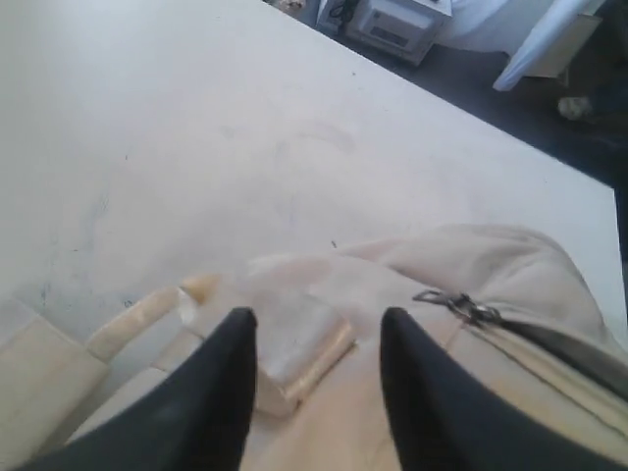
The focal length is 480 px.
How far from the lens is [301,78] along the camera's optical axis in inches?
20.85

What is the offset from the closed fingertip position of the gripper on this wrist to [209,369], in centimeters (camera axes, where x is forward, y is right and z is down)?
(-3.3, -2.0, -0.4)

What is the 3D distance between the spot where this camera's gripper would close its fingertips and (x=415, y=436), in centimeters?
3.6

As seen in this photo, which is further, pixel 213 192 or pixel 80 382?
pixel 213 192

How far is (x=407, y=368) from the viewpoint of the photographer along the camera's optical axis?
92 millimetres

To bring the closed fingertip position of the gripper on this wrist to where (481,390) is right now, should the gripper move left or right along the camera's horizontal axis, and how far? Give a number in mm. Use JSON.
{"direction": "right", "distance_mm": 26}

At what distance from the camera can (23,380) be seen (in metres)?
0.27

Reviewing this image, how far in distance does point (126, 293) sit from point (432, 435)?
306 mm

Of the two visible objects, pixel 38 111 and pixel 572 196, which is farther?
pixel 572 196

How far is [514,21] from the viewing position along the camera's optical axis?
1.83 m

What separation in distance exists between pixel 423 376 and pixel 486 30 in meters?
2.02

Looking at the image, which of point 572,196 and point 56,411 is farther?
point 572,196

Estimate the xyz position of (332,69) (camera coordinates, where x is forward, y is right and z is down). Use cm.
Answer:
(55.5, 2.3, -16.5)

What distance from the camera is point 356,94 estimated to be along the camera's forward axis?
54.2 centimetres

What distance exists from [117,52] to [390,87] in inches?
11.61

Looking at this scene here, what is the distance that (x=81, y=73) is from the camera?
17.29 inches

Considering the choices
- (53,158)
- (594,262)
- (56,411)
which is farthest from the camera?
(594,262)

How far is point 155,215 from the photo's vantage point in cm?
38.4

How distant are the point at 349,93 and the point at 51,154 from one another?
30.5 cm

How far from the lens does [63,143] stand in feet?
1.29

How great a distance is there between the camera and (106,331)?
0.30 m

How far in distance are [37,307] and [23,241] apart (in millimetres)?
51

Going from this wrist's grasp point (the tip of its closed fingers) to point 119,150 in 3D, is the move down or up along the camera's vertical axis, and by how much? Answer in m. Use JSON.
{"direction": "up", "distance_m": 0.085}

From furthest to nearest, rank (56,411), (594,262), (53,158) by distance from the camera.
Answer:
(594,262) → (53,158) → (56,411)

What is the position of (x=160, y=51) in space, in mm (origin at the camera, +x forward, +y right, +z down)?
(486, -152, -162)

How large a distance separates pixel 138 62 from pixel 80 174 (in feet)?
0.47

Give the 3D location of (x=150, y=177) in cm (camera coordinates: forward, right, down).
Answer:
(40.2, -13.4, -3.0)
